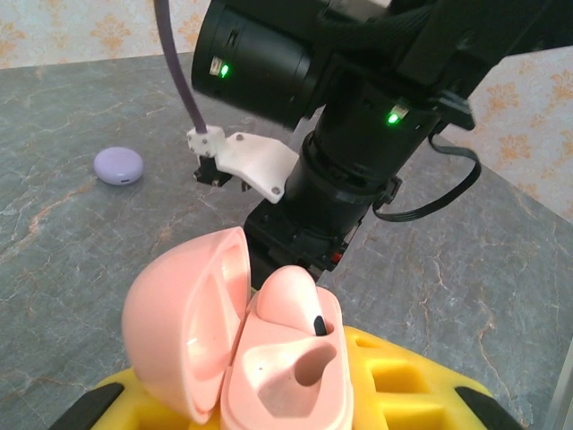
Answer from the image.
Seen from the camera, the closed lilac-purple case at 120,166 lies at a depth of 36.9cm.
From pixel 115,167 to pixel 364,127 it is 28.6cm.
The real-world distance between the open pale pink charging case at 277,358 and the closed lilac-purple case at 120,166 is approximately 35.9cm.
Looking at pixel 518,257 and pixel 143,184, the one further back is pixel 518,257.
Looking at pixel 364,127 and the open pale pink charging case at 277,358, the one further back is pixel 364,127.
